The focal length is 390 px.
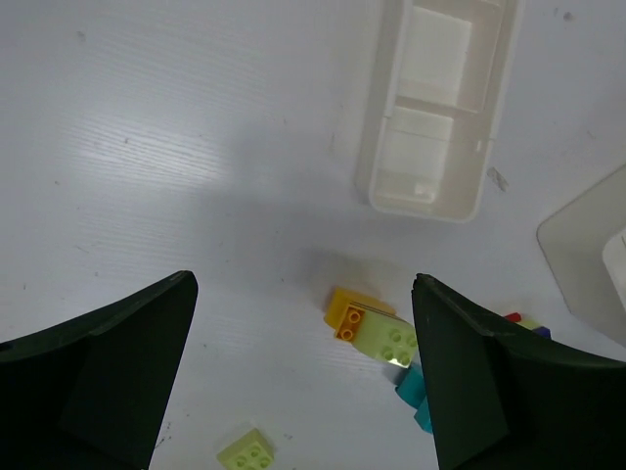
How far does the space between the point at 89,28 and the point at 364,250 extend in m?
0.293

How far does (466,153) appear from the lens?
1.112ft

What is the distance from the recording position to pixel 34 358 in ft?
0.221

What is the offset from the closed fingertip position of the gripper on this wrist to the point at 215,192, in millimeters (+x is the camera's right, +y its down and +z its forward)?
(-79, -57, 186)

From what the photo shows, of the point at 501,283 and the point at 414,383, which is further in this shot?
the point at 501,283

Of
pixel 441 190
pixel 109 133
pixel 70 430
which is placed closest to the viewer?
pixel 70 430

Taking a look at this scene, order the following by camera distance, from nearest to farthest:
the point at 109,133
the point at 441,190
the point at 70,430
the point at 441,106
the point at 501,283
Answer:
the point at 70,430 < the point at 109,133 < the point at 441,106 < the point at 441,190 < the point at 501,283

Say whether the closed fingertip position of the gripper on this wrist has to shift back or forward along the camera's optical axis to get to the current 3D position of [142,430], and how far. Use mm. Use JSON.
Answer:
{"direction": "back", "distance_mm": 42}

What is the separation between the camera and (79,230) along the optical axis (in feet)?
1.051

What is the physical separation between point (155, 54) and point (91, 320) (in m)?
0.281

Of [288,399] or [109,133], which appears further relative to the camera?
[288,399]

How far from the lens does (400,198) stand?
36.7 cm

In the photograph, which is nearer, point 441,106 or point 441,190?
point 441,106

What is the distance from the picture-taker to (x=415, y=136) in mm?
358

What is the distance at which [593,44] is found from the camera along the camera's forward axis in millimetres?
378

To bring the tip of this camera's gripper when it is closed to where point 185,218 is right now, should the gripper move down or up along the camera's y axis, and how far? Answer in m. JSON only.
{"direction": "up", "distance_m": 0.034}

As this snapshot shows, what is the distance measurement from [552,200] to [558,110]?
91mm

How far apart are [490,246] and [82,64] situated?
0.406 m

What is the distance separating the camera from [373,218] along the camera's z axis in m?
0.368

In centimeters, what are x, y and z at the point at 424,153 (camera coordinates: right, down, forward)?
(10.5, -8.1, 36.3)

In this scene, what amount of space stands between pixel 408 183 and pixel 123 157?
0.253 metres

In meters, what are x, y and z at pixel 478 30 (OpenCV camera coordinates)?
(0.148, -0.185, 0.340)

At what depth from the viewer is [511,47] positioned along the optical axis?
0.299 m

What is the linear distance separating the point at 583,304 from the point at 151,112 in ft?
1.491

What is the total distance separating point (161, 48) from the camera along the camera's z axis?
1.008 feet

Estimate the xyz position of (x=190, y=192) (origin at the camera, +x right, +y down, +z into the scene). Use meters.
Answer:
(-0.106, -0.040, 0.332)

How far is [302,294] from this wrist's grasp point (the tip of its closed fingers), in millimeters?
222
